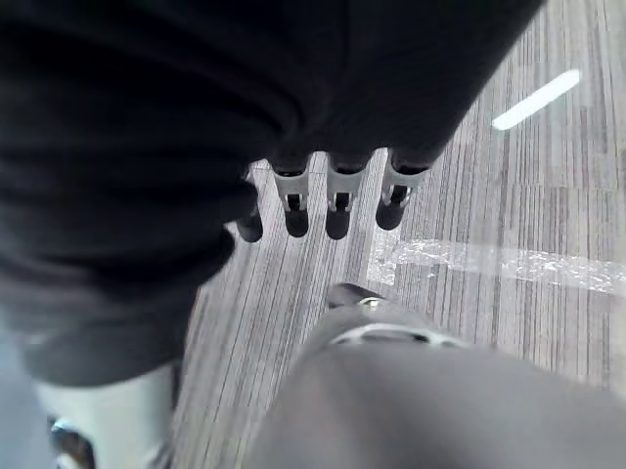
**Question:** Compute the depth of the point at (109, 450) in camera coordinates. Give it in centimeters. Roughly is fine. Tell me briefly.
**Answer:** The point at (109, 450) has a depth from the camera of 9 cm.

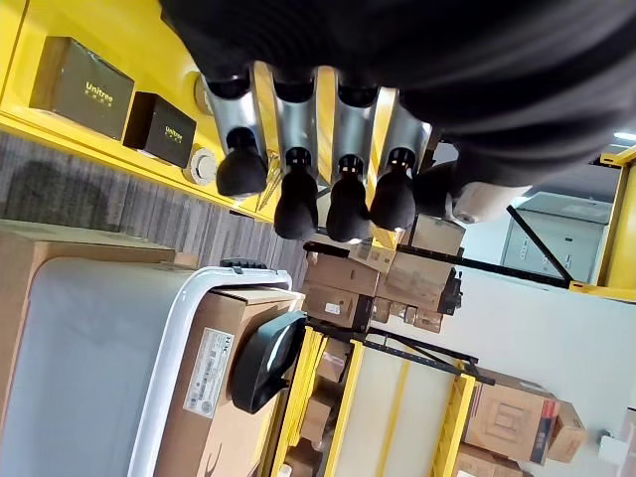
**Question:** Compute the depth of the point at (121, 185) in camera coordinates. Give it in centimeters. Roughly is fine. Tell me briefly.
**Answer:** The point at (121, 185) has a depth from the camera of 81 cm.

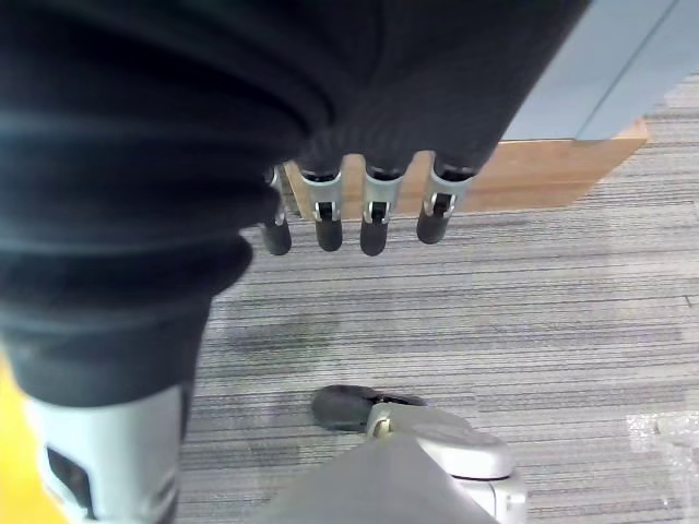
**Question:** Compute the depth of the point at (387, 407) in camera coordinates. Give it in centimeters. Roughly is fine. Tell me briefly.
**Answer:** The point at (387, 407) has a depth from the camera of 34 cm.

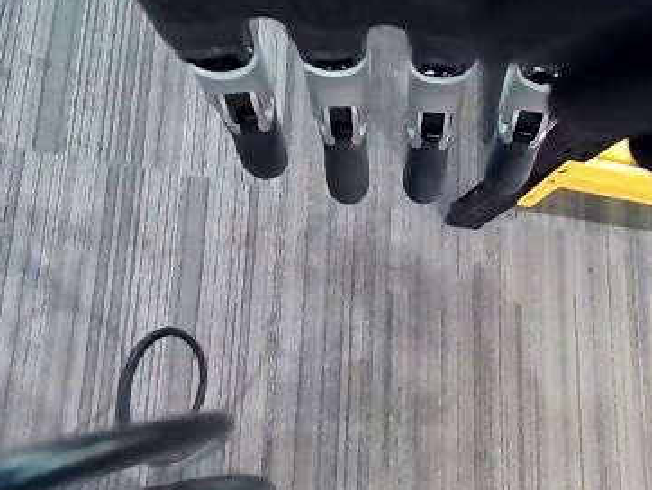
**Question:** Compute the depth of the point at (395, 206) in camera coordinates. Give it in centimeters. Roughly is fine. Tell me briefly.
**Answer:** The point at (395, 206) has a depth from the camera of 71 cm.

